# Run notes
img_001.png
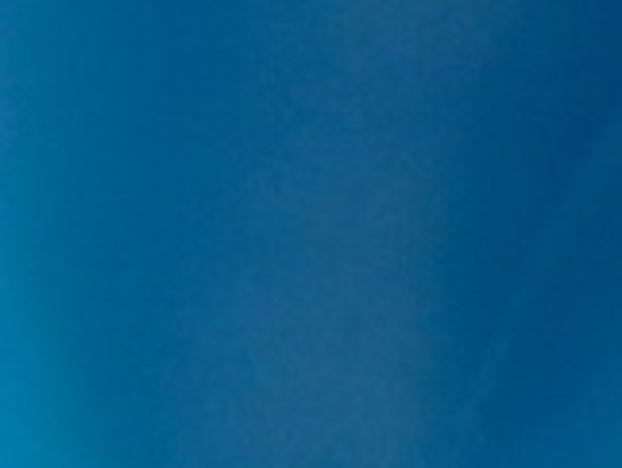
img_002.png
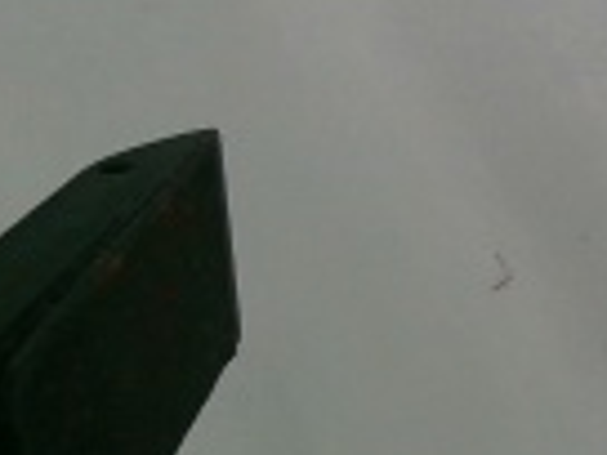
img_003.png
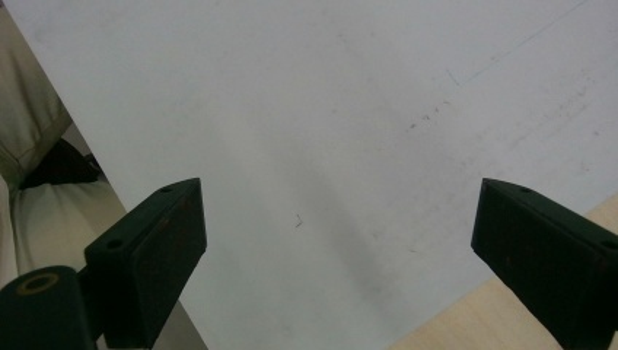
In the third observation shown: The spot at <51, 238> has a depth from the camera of 34.3 centimetres.
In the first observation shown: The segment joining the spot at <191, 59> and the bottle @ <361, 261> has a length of 1.3 centimetres.
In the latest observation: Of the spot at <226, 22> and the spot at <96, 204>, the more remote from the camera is the spot at <96, 204>.
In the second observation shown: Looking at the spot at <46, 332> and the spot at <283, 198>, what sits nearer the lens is the spot at <46, 332>.
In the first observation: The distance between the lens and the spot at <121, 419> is 4.8 centimetres.
